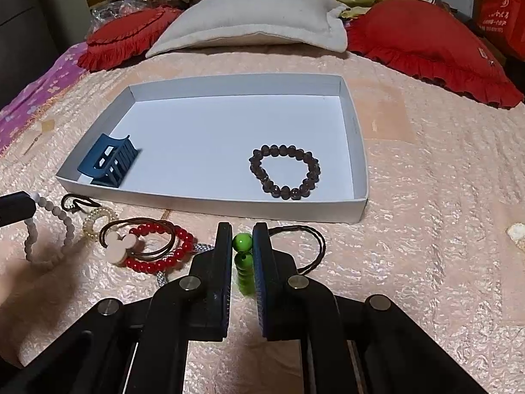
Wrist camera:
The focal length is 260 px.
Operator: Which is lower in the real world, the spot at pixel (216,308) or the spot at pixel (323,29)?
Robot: It's the spot at pixel (323,29).
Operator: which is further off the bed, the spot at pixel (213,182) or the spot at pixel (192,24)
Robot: It's the spot at pixel (192,24).
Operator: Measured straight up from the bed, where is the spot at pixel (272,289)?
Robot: It's 11.2 cm up.
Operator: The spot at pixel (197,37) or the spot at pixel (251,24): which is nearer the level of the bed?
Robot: The spot at pixel (197,37) is lower.
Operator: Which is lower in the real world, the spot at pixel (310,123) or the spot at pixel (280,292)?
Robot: The spot at pixel (310,123) is lower.
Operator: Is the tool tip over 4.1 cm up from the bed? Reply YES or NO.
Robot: YES
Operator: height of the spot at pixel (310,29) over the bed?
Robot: Its height is 5.3 cm.
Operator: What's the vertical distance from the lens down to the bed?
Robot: It's 19.6 cm up.
